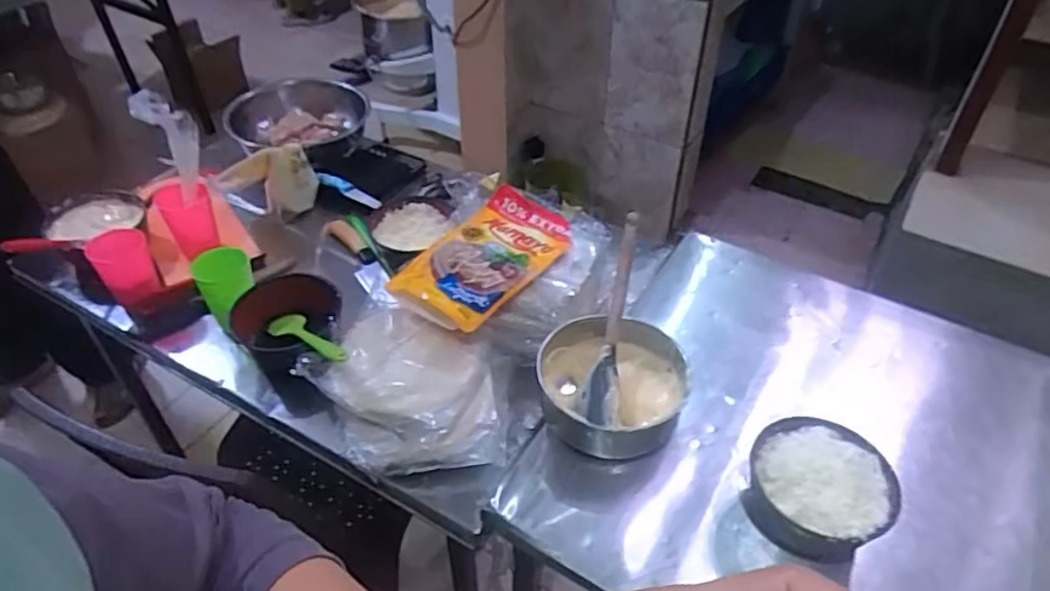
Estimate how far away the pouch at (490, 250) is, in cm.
91.2
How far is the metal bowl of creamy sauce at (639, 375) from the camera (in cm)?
81.3
